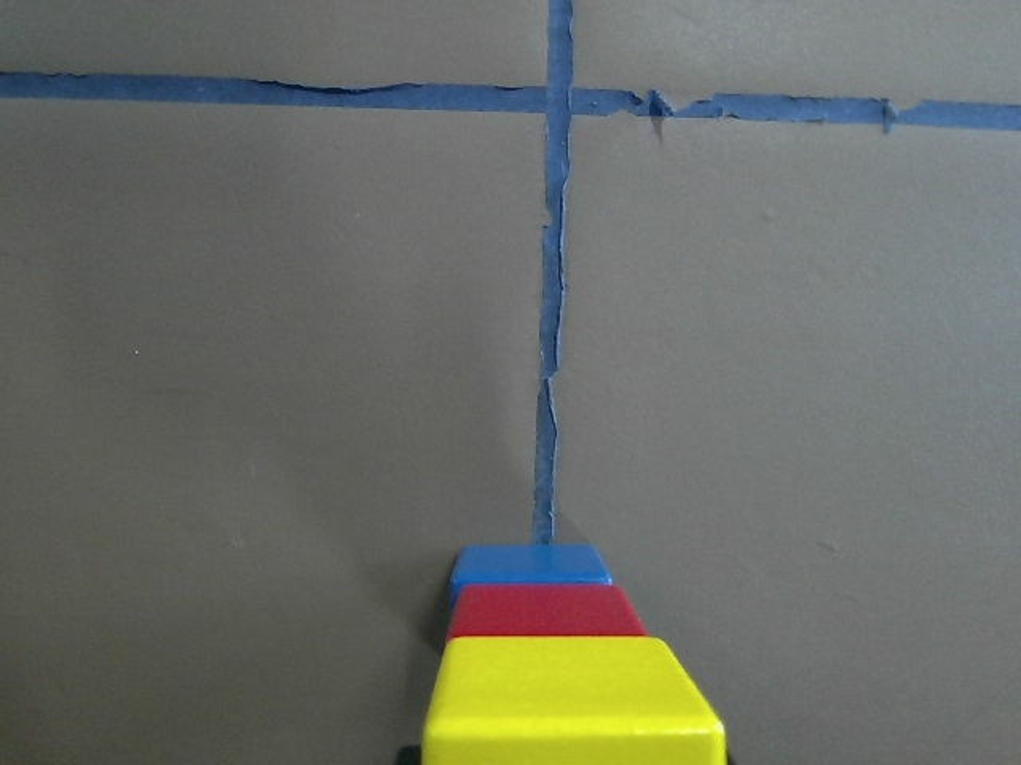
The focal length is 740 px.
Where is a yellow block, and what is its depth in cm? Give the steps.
Location: (516, 700)
Endpoints: (433, 701), (705, 701)
Apparent size = 705 - 433 = 272 px
Actual size ~ 5.2 cm
Distance from the camera = focal length * actual size / apparent size = 740 * 5.2 / 272 = 14.1 cm
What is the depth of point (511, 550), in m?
0.271
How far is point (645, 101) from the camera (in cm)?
28.0
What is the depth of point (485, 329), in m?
0.279
